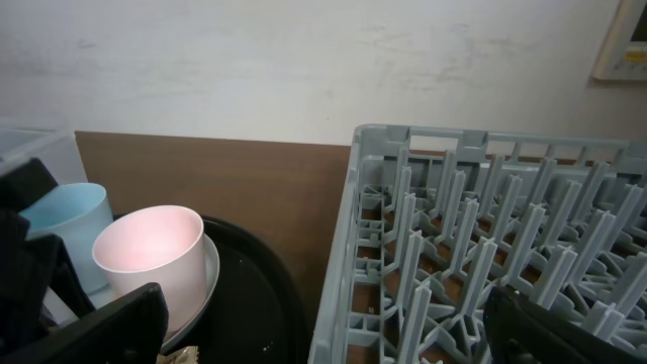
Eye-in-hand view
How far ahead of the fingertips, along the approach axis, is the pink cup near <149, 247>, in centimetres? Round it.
16 centimetres or so.
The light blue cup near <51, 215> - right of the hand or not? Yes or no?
no
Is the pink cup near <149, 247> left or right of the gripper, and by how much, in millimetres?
For the pink cup near <149, 247>: 146 millimetres to the left.
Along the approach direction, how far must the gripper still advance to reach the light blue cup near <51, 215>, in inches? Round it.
Estimated 7 inches.
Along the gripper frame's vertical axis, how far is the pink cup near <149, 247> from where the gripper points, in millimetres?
The gripper's vertical error to the pink cup near <149, 247>, expressed in its own frame, is 94 millimetres down.
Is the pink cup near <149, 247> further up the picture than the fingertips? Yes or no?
Yes.
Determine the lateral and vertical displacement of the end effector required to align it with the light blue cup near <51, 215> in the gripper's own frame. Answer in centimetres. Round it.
To line the gripper up with the light blue cup near <51, 215> in its own frame, it should move 25 centimetres to the left and 8 centimetres down.
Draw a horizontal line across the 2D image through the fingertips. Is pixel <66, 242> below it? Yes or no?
No.
